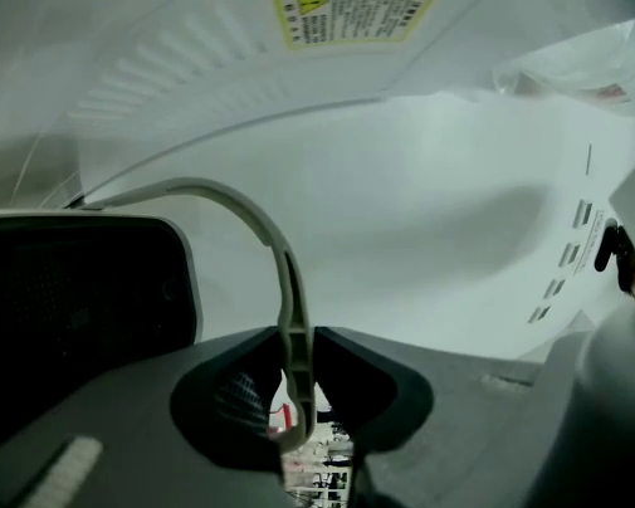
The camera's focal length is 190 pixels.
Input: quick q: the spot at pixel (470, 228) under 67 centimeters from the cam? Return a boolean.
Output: True
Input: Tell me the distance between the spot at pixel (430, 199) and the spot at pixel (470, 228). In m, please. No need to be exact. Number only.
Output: 0.11
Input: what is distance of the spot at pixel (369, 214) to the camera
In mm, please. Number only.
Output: 287
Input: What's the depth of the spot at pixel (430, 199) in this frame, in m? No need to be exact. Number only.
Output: 0.27
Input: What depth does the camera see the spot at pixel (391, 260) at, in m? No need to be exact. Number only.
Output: 0.33
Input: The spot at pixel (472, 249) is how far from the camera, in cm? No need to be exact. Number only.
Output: 32
